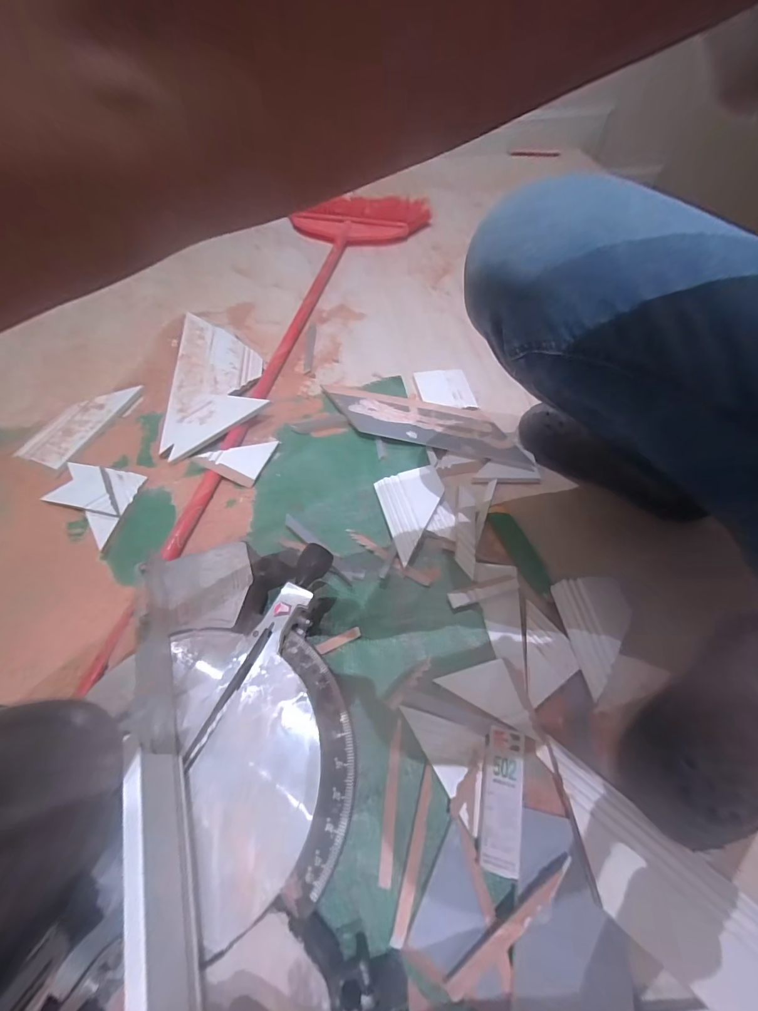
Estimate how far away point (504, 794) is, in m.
0.402
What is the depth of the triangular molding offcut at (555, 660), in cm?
49.4
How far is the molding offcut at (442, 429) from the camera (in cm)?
69.1
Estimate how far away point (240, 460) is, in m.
0.628
